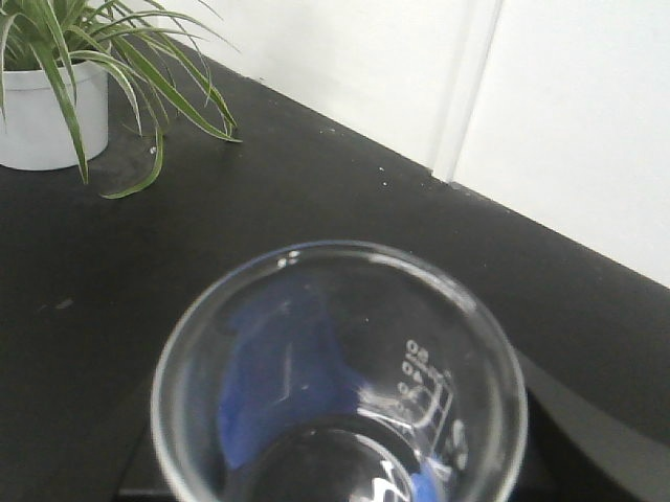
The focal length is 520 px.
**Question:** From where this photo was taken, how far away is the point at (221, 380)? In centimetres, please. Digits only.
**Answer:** 10.3

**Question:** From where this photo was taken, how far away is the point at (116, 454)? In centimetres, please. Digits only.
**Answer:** 8.0

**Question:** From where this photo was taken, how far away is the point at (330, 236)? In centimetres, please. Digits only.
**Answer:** 61.8

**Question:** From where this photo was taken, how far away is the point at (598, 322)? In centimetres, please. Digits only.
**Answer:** 54.5

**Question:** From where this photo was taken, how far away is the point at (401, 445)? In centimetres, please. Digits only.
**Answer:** 11.1

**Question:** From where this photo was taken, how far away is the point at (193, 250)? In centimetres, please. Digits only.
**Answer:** 57.2

